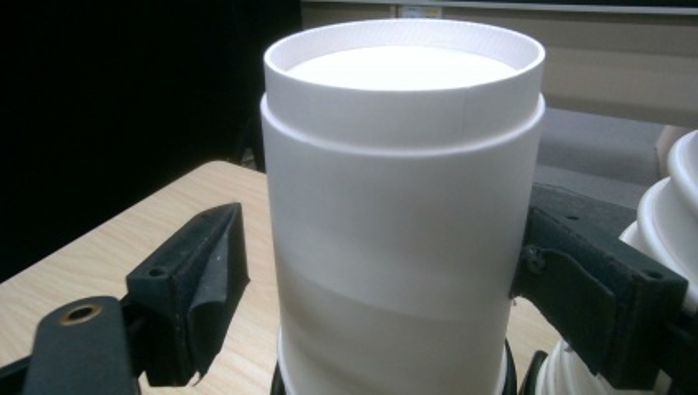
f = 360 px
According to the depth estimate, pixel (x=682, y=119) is 116.1 centimeters from the camera.
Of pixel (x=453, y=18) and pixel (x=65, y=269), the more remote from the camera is pixel (x=453, y=18).
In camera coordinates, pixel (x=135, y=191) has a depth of 101.0 centimeters.
